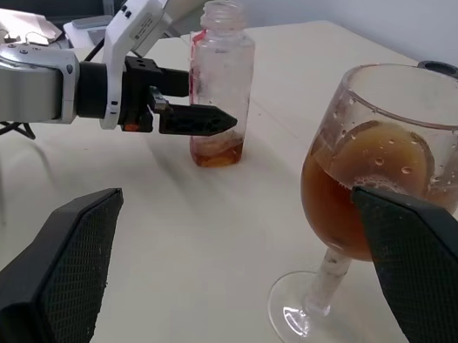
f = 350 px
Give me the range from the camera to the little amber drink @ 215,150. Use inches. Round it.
The little amber drink @ 215,150 lies at roughly 14 in from the camera.
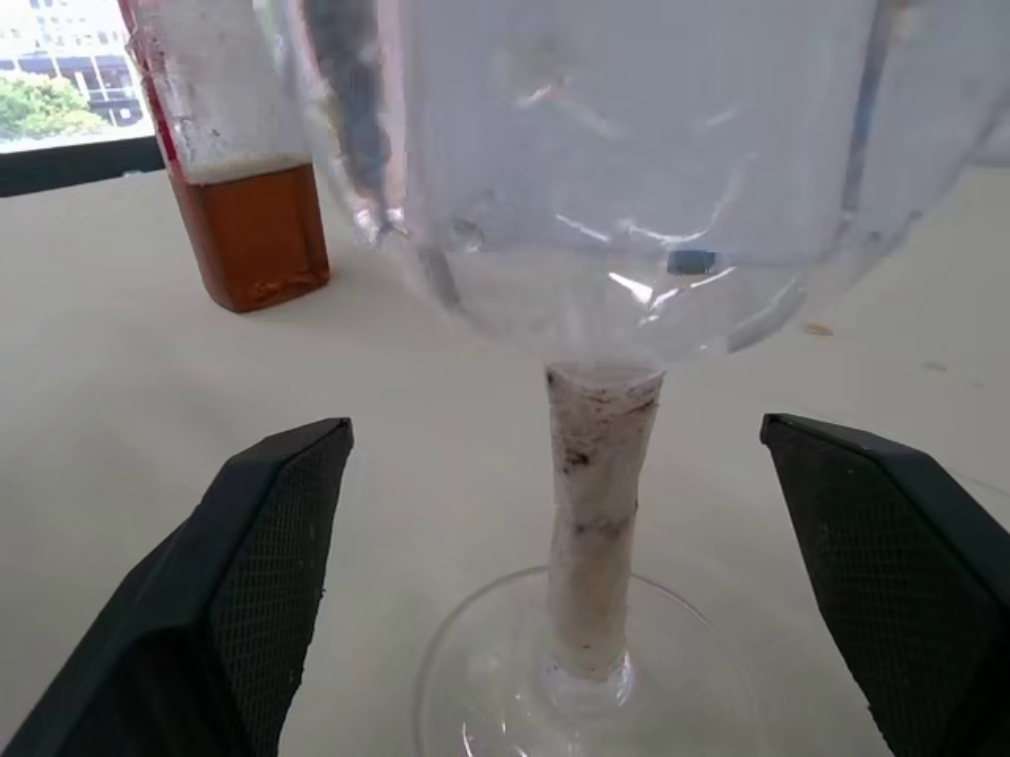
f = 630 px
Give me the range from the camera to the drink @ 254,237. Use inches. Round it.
The drink @ 254,237 lies at roughly 11 in from the camera.
